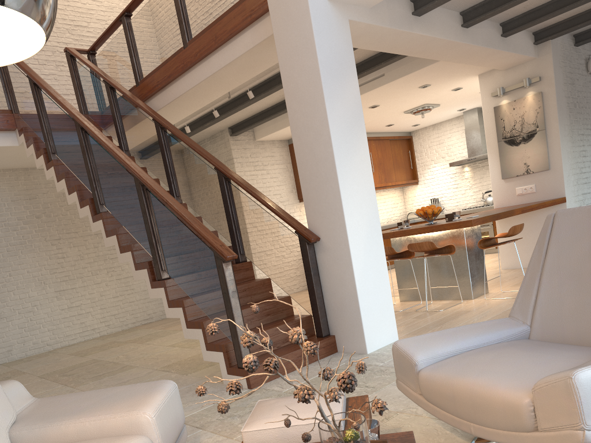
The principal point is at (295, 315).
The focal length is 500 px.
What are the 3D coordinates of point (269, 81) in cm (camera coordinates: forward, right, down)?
(630, -32, -293)

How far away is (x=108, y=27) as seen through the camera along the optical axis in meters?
6.47

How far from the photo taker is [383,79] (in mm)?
6720

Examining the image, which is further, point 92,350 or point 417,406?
point 92,350

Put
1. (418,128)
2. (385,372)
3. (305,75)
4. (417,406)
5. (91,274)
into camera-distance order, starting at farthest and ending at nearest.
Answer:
1. (418,128)
2. (91,274)
3. (305,75)
4. (385,372)
5. (417,406)

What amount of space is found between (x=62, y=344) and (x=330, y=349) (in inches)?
218

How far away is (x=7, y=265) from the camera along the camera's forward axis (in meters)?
7.67

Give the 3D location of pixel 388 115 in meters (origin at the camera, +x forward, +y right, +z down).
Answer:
(8.85, 1.63, -3.51)

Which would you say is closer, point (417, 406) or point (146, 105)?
point (417, 406)

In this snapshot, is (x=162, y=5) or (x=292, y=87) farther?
(x=162, y=5)

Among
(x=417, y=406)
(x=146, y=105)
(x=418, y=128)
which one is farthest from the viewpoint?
(x=418, y=128)

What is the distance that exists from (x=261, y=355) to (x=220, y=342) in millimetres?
373

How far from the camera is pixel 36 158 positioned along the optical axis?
6.14 meters

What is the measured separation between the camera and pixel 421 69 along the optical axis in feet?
20.7

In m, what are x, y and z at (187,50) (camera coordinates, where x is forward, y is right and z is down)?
(5.32, -1.14, -2.80)

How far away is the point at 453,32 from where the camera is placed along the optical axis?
5199 mm

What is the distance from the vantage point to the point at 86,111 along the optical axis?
6967 mm

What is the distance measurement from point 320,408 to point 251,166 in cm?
812

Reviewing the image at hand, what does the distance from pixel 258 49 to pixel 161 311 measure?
18.4 feet

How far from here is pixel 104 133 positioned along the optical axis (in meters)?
7.25

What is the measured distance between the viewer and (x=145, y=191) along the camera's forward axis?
4438 millimetres

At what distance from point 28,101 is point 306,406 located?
5877 mm

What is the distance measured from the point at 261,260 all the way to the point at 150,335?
11.2 feet
